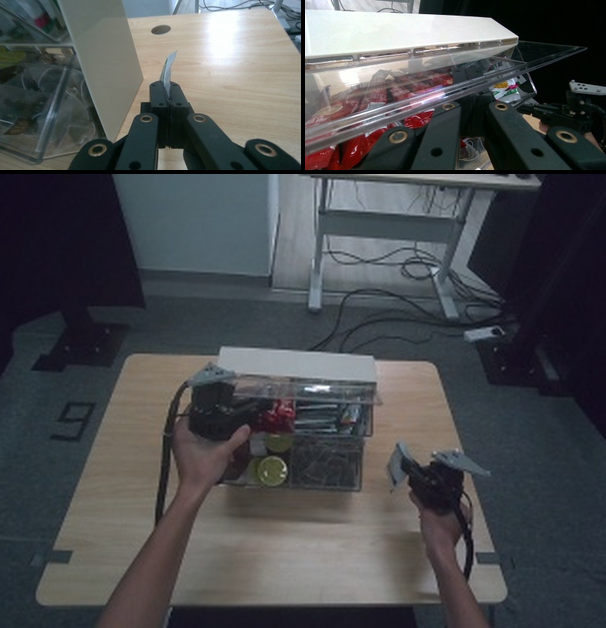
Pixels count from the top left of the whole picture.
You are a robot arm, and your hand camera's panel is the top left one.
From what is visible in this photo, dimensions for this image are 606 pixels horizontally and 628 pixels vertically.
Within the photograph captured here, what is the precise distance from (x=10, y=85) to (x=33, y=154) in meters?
0.117

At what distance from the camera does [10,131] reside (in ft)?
0.488

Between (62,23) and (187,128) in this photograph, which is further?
(62,23)

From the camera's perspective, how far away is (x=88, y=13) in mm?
134

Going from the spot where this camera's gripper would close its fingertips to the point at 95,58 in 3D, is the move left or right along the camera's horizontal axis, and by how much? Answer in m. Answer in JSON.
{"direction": "left", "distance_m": 0.062}

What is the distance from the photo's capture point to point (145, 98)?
239 mm

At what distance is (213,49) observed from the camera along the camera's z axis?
11.55 inches

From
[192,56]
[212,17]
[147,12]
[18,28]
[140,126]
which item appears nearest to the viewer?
[140,126]

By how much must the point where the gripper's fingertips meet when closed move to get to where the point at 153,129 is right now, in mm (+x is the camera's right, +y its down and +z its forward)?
(-7, 11, -51)

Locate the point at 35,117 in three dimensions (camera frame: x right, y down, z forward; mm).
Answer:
(-121, 34, 161)

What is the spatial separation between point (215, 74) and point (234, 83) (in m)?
0.030

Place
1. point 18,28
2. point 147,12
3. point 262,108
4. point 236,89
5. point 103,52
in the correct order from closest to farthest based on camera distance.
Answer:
point 18,28 < point 103,52 < point 262,108 < point 236,89 < point 147,12

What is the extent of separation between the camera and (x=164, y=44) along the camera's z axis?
33.9 centimetres

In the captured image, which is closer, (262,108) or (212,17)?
(262,108)

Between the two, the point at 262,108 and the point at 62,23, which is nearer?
the point at 62,23

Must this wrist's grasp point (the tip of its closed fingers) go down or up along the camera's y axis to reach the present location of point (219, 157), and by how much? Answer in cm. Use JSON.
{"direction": "down", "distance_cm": 1.6}

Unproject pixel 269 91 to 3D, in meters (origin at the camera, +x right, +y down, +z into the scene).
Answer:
(0.160, 0.009, 0.206)

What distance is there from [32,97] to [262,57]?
0.335 metres

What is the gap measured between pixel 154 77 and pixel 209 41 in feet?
0.465

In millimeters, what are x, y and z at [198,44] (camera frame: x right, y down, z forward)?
(98, -81, 313)

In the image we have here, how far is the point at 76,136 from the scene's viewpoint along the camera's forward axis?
0.503ft

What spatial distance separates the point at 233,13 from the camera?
379mm

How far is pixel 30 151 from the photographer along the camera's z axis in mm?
121

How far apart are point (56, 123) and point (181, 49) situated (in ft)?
0.835

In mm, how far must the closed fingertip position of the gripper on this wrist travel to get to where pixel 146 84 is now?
149

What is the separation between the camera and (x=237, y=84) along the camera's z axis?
8.86 inches

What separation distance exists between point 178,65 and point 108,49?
0.478 ft
